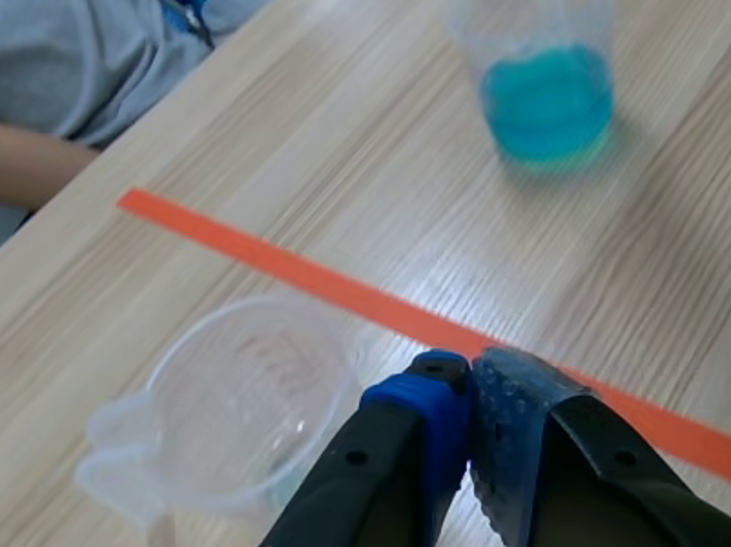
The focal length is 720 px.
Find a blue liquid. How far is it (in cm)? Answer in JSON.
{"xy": [547, 104], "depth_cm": 39.3}
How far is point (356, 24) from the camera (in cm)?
57.8
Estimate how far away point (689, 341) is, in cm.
33.8
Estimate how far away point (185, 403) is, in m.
0.318
